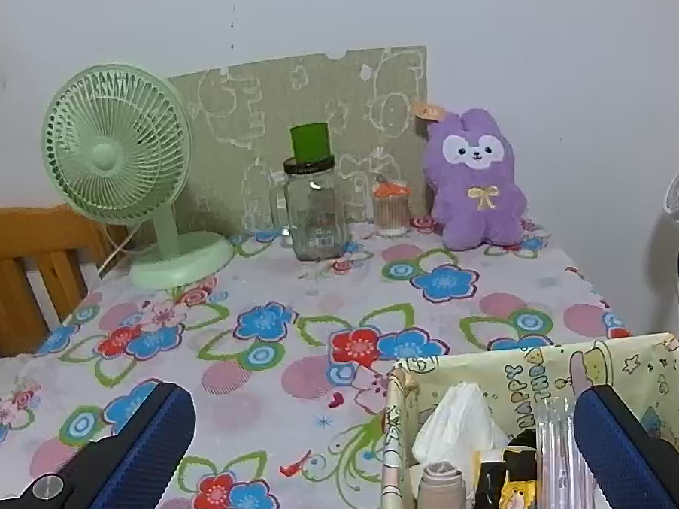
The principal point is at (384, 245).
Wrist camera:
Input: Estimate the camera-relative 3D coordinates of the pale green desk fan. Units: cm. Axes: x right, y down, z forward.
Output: -31.6, -14.7, 47.3
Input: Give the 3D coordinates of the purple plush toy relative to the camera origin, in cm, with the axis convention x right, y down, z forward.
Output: 13.4, -7.1, 62.1
